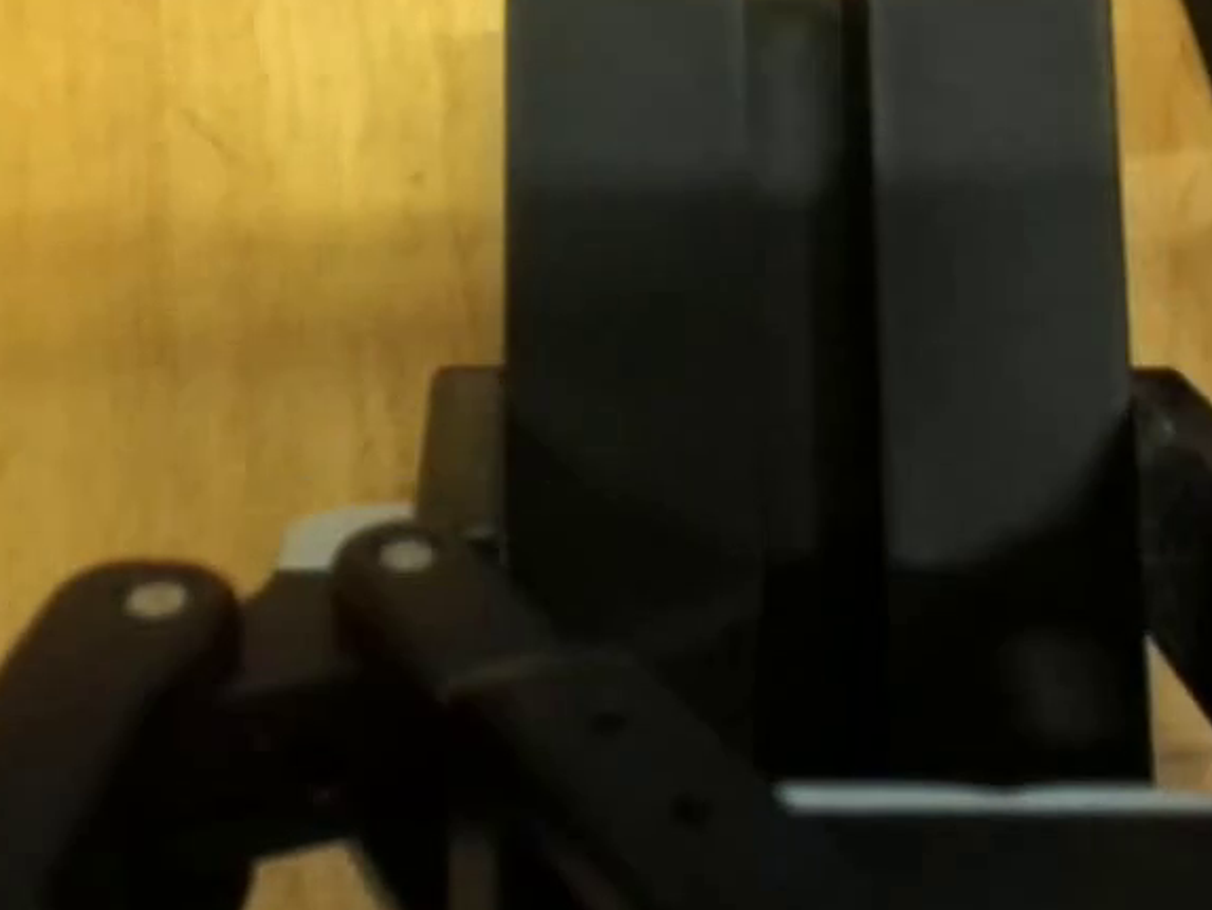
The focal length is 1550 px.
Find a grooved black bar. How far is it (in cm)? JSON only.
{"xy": [971, 22], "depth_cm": 15.2}
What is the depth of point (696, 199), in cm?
14.6
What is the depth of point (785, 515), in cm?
15.0
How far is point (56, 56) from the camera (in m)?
0.201
